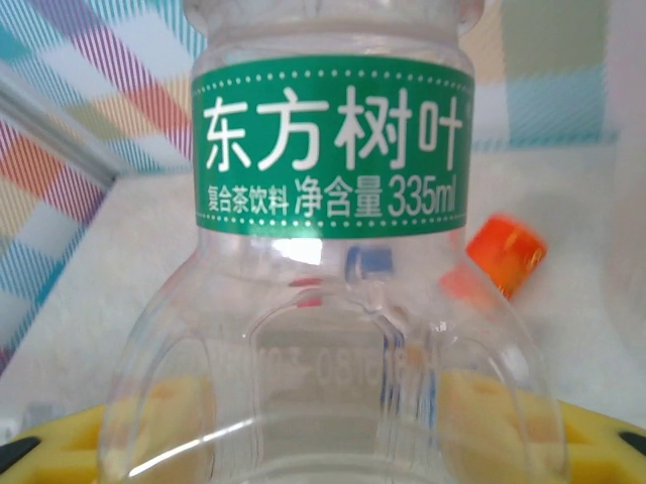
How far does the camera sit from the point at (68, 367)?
approx. 0.587 m

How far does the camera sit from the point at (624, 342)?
approx. 0.315 m

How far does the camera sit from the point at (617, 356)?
approx. 0.313 m

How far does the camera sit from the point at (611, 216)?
approx. 0.366 m

